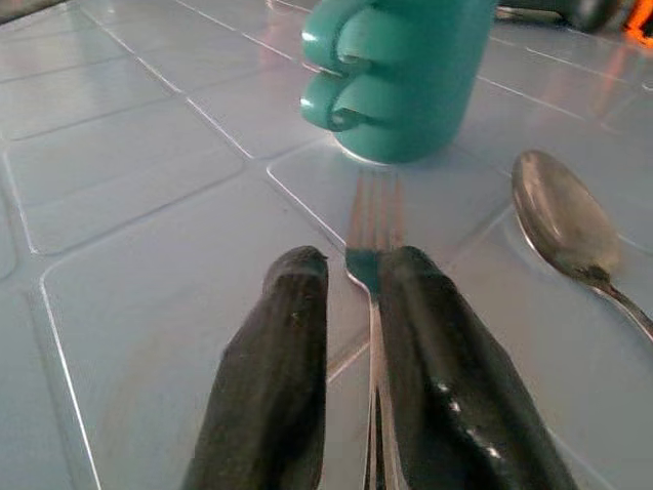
estimated depth of the silver metal fork at x=376, y=230	17.4 cm
the spot at x=9, y=153 observed depth	21.6 cm
further back: the spot at x=334, y=157 or the spot at x=287, y=210	The spot at x=334, y=157
the spot at x=178, y=317 depth from viewpoint	14.0 cm
the spot at x=525, y=181 distance to camera	17.5 cm
